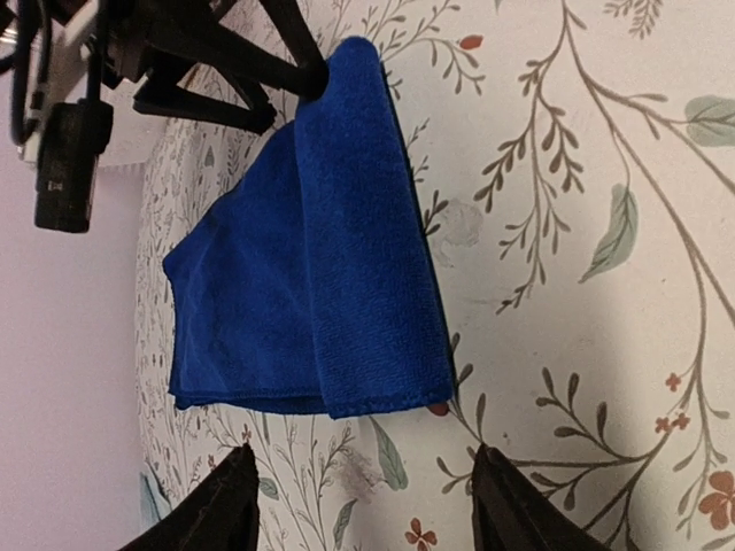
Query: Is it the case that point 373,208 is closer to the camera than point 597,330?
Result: no
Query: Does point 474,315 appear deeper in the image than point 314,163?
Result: no
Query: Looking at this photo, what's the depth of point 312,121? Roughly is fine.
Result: roughly 15cm
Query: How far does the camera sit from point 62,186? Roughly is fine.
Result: roughly 11cm
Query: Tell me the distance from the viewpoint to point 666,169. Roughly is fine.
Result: roughly 8cm
